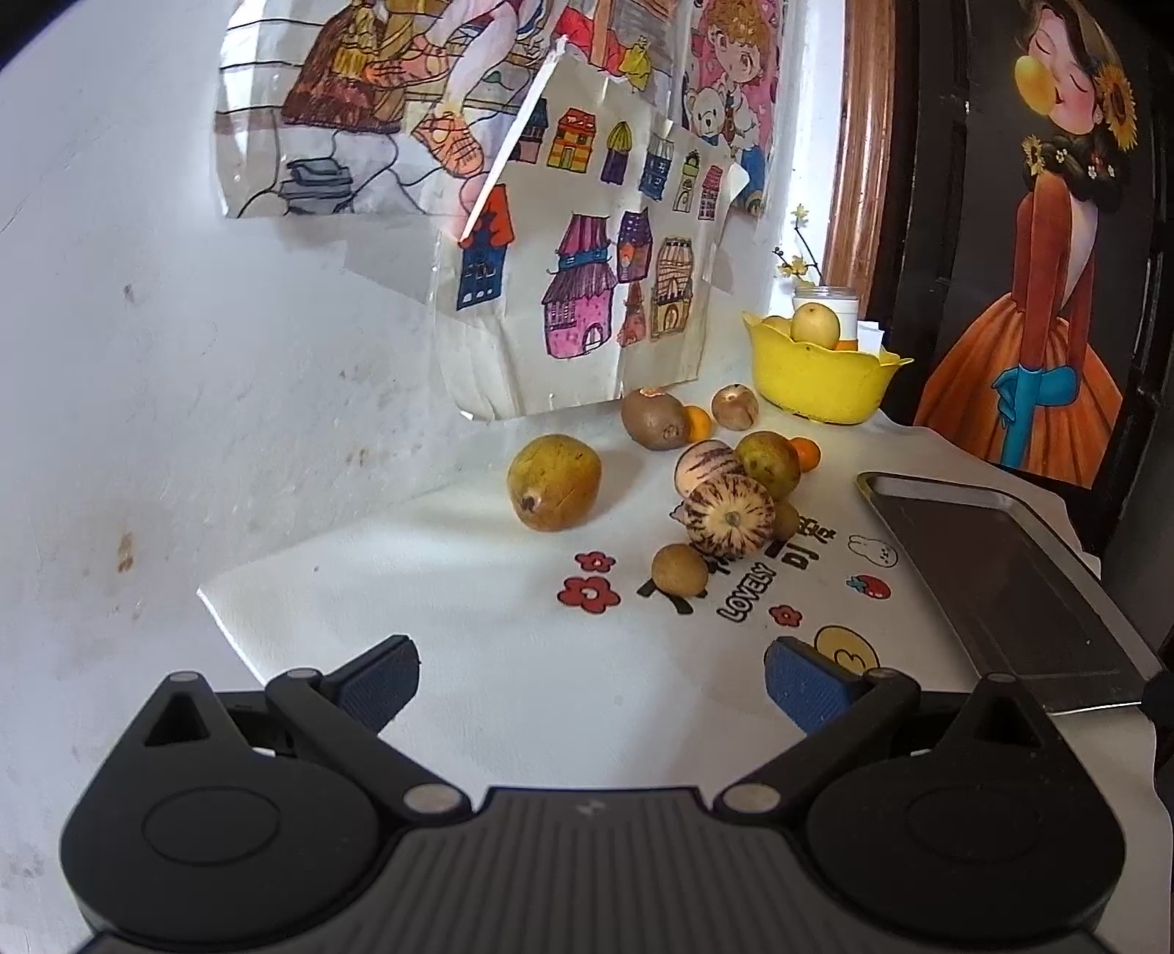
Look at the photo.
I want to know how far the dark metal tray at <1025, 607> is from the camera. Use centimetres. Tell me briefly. 29.1 cm from the camera.
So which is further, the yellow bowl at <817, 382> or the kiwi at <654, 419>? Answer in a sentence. The yellow bowl is the farther one.
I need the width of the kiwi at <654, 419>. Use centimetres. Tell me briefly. About 5.5 cm.
